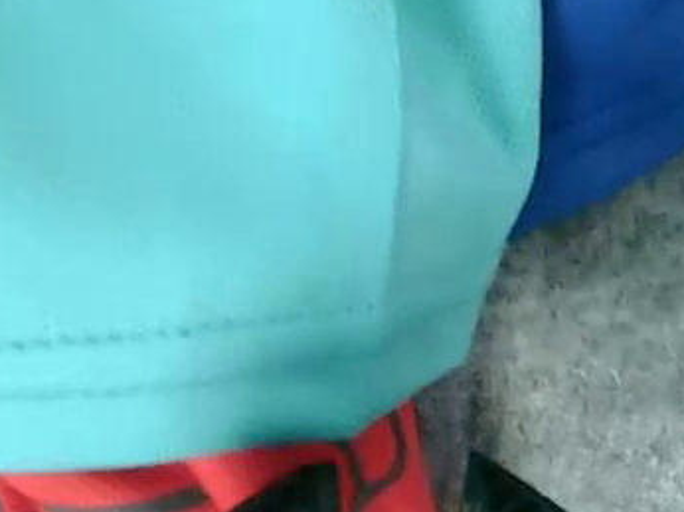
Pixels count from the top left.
How far back is the point at x=594, y=493 relative to the point at x=522, y=103, as seen by the camera in millimetres? Just the number. Answer: 46
How much is the distance from the point at x=131, y=344 to the point at x=594, y=493 in millimetres? Just the number. Answer: 113
Is the point at x=645, y=246 or the point at x=131, y=344 the nearer one? Answer: point at x=131, y=344
How far off is the point at x=511, y=388 from whoever took this picture in millimetres? Just the number. Answer: 173
From where this photo was taken, how far away is the point at x=627, y=84 in millimetres? Just the number. Answer: 142
